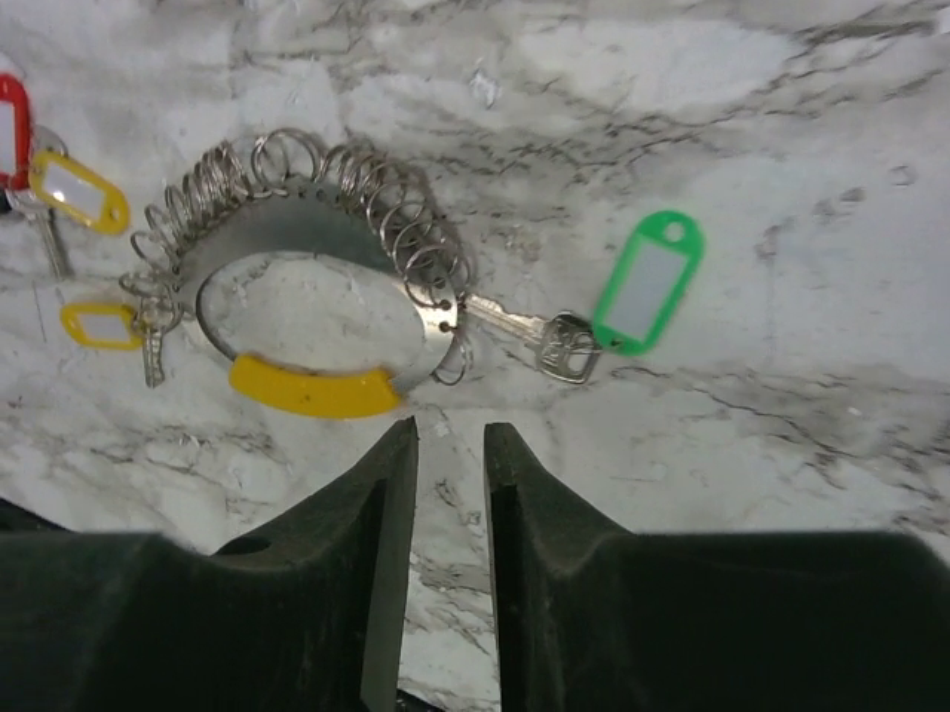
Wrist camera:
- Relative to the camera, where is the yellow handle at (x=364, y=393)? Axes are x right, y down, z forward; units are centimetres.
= (-4.5, 1.4, 23.1)
